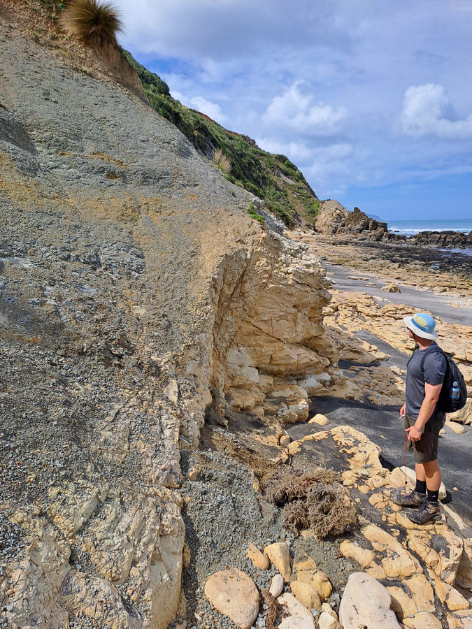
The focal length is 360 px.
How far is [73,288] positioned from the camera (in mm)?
4199

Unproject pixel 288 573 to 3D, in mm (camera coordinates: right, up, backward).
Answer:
(430, -2126, -2926)

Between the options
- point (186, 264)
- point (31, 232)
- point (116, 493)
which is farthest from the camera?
point (186, 264)

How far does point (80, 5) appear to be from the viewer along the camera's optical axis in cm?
769

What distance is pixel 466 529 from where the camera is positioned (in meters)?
4.28

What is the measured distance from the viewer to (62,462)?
2.55 metres

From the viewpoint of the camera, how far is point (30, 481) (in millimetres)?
2322

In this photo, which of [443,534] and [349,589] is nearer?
[349,589]

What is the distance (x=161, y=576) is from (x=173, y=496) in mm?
599

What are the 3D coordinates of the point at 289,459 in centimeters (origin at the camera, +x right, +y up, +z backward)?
(71, -192, -472)

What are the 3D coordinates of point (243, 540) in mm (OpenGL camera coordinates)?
(66, -1947, -3068)

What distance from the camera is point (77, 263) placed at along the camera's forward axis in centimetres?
458

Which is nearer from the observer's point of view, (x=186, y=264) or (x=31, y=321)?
(x=31, y=321)

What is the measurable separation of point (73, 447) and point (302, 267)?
5262 mm

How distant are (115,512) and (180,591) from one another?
0.78 metres

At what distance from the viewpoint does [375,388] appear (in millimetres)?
8305

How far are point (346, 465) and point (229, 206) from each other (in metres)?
4.70

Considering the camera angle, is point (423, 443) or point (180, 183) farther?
point (180, 183)

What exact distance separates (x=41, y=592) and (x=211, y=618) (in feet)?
4.04

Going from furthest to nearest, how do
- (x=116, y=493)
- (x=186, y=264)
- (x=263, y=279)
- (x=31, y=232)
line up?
(x=263, y=279) → (x=186, y=264) → (x=31, y=232) → (x=116, y=493)

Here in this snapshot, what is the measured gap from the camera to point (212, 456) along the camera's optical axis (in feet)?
12.2

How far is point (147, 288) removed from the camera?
4.79 m

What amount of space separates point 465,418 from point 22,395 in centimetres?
787
